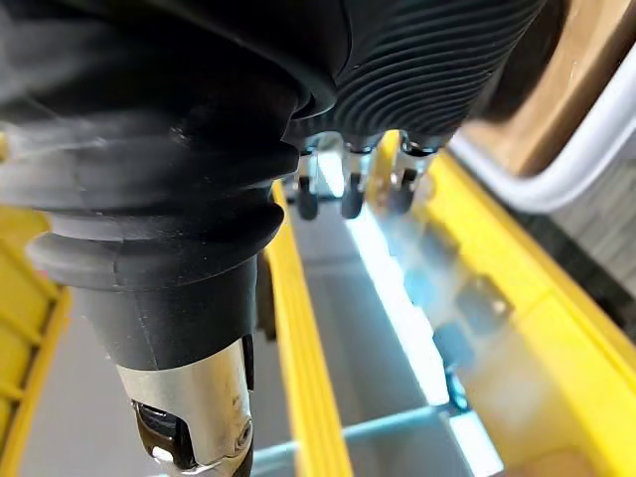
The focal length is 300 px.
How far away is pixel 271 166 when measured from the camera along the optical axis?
63mm

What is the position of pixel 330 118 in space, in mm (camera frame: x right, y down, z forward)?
(6, -41, 94)

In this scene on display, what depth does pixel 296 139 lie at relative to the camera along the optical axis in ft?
0.345

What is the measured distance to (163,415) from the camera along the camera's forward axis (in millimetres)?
87

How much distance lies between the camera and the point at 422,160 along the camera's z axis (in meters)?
0.130

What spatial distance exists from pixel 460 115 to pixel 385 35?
4.5 cm

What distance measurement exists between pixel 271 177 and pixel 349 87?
37 mm

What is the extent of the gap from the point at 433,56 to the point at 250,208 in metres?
0.057

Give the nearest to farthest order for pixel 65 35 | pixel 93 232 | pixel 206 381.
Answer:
pixel 65 35 < pixel 93 232 < pixel 206 381

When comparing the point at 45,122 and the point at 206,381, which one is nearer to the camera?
the point at 45,122

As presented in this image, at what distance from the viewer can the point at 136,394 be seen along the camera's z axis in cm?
8.4

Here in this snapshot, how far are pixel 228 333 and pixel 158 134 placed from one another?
5.5 cm

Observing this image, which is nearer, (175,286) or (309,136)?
(175,286)

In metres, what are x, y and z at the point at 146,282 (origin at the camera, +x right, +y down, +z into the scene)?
(-0.034, 0.007, 0.063)

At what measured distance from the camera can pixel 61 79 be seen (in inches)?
1.63

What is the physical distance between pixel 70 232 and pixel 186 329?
0.033 metres

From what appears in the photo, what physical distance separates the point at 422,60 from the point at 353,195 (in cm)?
10.3

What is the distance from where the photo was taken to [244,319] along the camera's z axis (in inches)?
3.46

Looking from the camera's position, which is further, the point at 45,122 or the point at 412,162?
the point at 412,162

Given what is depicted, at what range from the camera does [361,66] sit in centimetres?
7.2

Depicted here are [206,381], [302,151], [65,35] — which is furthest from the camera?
[302,151]

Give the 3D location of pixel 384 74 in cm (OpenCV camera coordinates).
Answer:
(1.9, -4.5, 7.6)

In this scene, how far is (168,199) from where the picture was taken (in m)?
0.055
